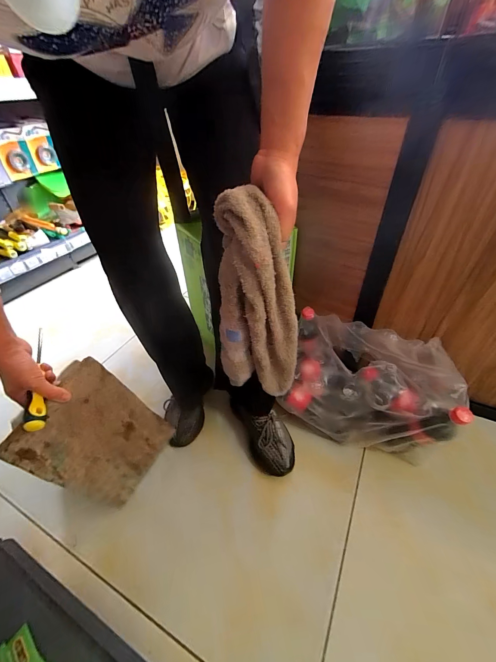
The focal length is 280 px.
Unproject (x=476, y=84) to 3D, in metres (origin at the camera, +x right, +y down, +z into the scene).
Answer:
(0.333, -0.360, 0.410)

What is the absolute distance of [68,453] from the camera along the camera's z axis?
1.576 ft

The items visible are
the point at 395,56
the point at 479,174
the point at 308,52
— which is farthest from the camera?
the point at 479,174

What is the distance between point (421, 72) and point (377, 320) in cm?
45.8

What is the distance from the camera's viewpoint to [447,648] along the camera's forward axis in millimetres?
446

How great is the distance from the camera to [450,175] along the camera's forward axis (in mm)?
488

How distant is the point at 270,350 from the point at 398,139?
1.368 ft

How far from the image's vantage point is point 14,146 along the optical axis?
1293 mm

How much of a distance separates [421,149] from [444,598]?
77.0 centimetres

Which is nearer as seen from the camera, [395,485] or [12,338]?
[12,338]

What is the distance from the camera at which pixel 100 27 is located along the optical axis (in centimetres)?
20.9

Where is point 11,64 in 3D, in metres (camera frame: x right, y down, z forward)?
(-0.889, -0.999, 1.057)

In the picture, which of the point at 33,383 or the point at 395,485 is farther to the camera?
the point at 395,485

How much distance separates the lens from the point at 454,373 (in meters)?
0.552

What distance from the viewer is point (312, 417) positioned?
66.2 centimetres

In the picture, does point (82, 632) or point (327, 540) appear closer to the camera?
point (82, 632)

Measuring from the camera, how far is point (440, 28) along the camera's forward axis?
0.391 metres

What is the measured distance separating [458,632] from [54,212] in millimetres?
2051

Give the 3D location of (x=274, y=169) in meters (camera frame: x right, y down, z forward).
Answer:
(0.029, -0.179, 0.312)

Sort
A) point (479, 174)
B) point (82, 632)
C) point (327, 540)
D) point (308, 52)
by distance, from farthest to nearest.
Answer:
1. point (327, 540)
2. point (479, 174)
3. point (82, 632)
4. point (308, 52)

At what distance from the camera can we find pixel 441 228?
0.541m

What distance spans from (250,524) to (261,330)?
473 mm

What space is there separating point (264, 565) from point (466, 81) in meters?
0.874
